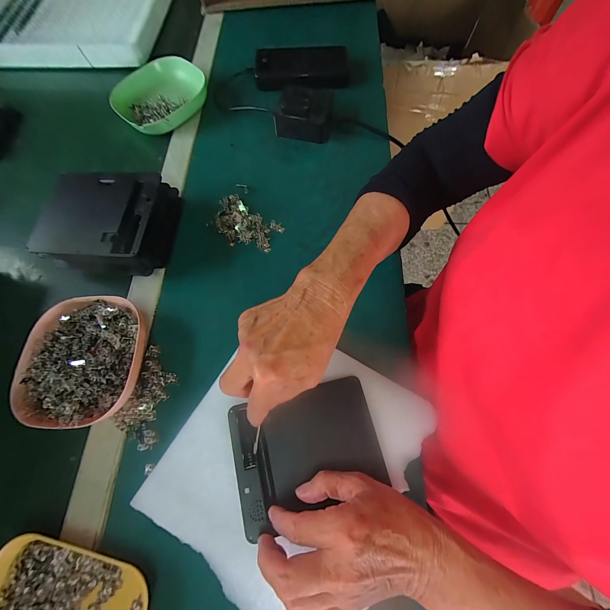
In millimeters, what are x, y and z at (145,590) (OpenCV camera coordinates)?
(-138, 246, 239)

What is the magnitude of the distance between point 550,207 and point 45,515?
0.500m

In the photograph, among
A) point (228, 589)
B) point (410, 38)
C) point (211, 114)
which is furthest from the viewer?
point (410, 38)

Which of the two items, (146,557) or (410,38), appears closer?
(146,557)

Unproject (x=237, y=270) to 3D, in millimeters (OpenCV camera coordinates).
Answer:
(-85, -44, 350)

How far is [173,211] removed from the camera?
364 mm

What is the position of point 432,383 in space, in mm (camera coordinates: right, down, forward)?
(127, 78, 275)

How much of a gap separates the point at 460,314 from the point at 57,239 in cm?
41.9

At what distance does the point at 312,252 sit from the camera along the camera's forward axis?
0.358 metres

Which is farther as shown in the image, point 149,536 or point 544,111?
point 149,536

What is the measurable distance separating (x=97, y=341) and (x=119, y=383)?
53mm

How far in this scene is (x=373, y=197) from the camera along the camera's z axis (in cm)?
26.8

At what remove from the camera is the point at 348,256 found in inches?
9.41

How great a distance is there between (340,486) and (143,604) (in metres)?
0.195

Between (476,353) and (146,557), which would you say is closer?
(476,353)

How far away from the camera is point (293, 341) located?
0.675 feet

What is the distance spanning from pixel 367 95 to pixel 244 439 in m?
0.533

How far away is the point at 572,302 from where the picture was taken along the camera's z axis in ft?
0.547

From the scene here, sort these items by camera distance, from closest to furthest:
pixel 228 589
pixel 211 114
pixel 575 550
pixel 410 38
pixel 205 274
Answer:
pixel 575 550 → pixel 228 589 → pixel 205 274 → pixel 211 114 → pixel 410 38

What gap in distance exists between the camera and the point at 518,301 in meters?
0.196

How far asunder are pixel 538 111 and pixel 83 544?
503mm

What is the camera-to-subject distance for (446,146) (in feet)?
0.861

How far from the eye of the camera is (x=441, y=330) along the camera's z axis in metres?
0.267
